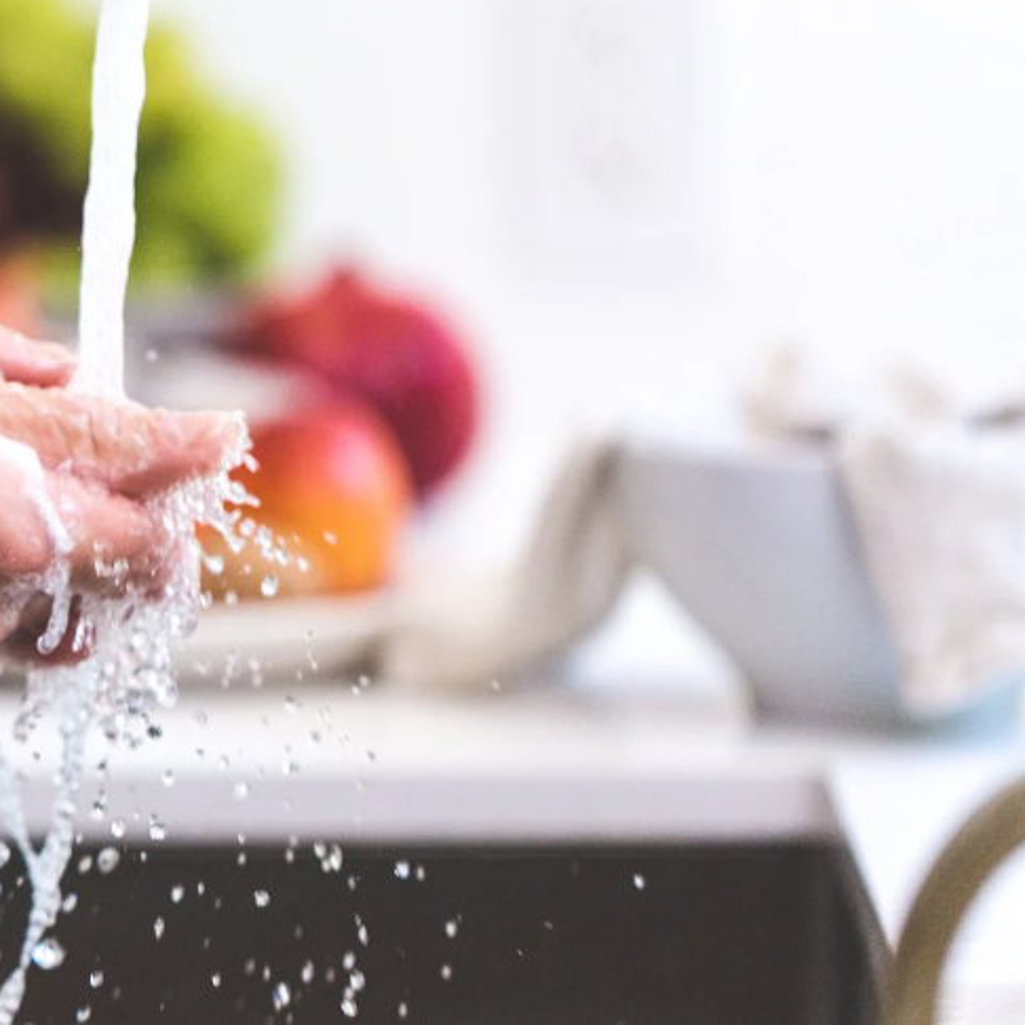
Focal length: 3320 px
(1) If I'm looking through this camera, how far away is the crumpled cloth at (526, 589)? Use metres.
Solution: roughly 1.047 m
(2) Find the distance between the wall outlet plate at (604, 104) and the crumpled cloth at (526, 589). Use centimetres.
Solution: roughly 28.6 cm
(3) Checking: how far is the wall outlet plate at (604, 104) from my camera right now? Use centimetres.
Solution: roughly 127.0 cm
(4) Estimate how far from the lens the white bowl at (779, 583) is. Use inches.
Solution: roughly 38.9 in
